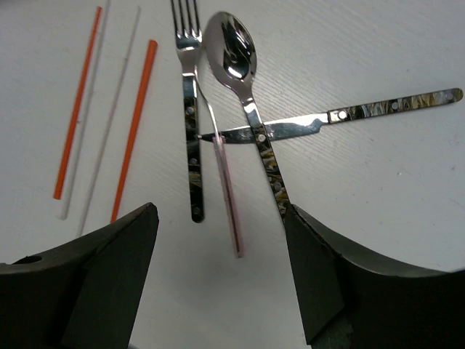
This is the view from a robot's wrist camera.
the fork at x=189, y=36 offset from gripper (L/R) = left 4.1 centimetres
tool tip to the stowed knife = 17.5 centimetres
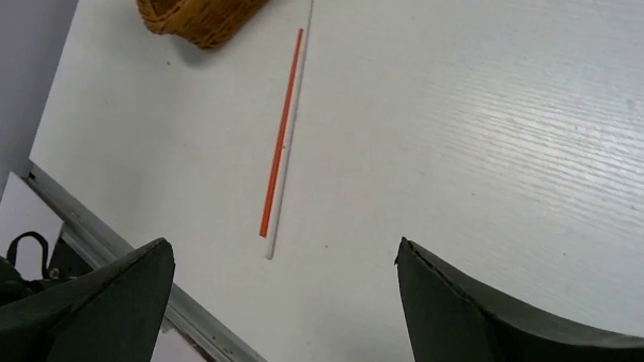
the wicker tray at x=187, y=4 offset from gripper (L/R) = left 9.8 centimetres
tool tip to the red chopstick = 26.6 centimetres
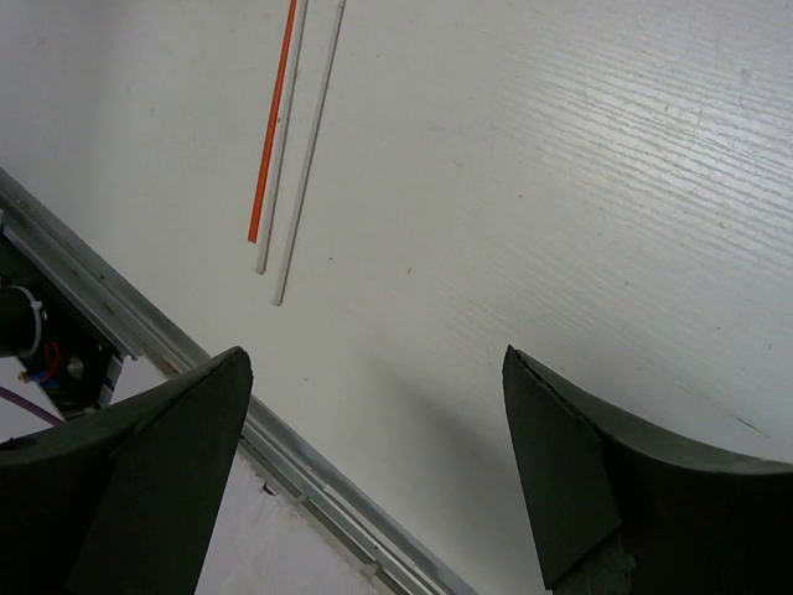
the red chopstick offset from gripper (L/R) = left 8.4 centimetres
